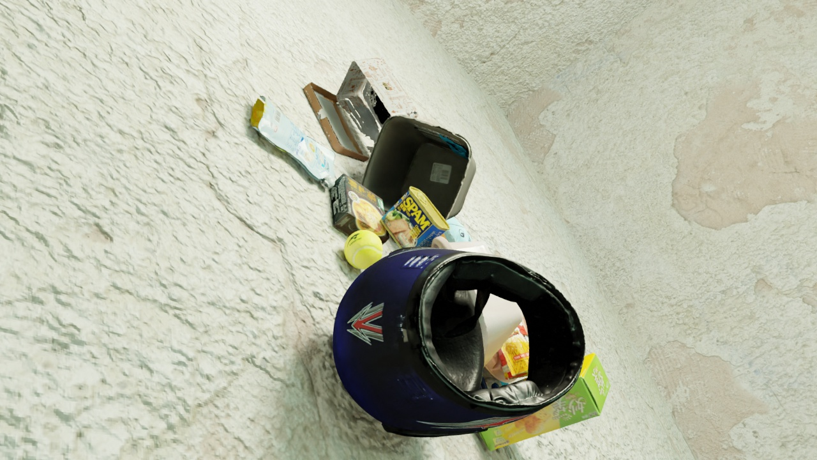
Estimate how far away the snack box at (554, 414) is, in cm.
102.8
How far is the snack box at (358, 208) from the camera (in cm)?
108.3
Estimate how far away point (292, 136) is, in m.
1.023
